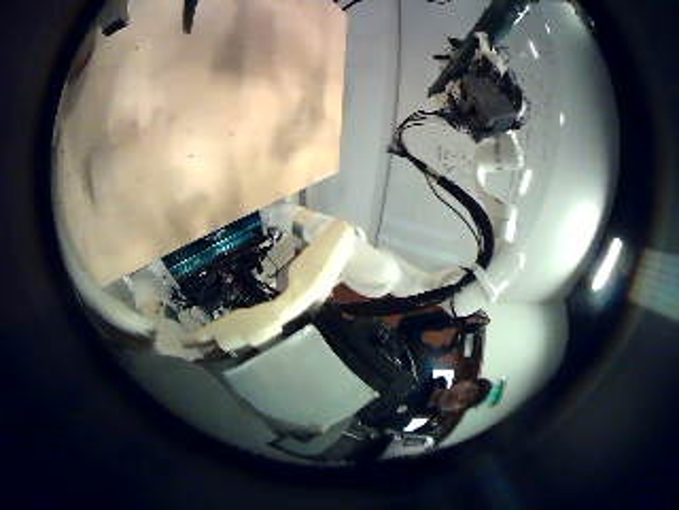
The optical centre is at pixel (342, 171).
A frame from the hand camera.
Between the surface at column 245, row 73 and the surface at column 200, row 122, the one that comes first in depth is the surface at column 200, row 122.
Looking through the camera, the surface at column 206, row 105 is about 24 centimetres away.
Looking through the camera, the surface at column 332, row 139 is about 70 centimetres away.
